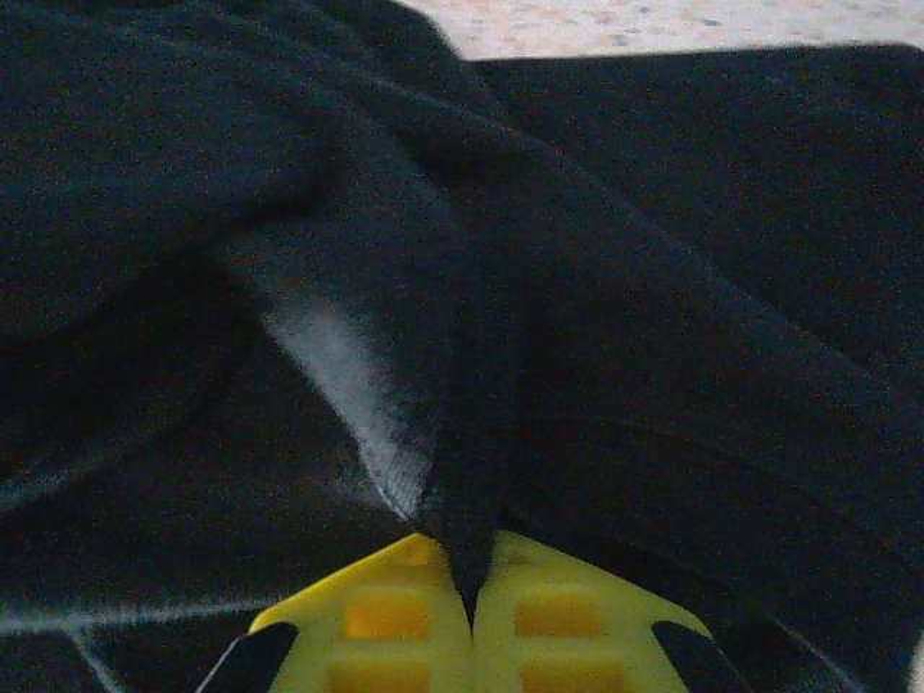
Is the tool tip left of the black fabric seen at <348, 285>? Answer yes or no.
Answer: no
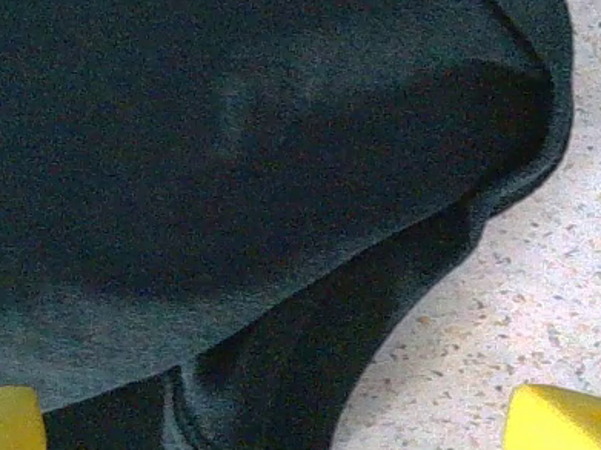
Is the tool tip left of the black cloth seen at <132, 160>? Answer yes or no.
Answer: no
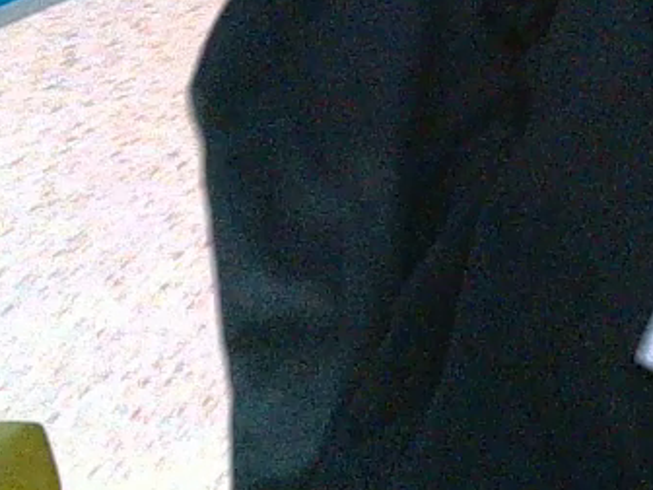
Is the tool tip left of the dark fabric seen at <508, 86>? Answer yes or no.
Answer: yes
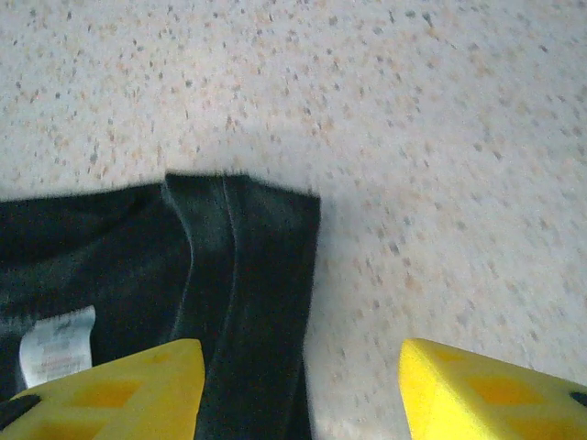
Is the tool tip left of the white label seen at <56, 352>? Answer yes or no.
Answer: no
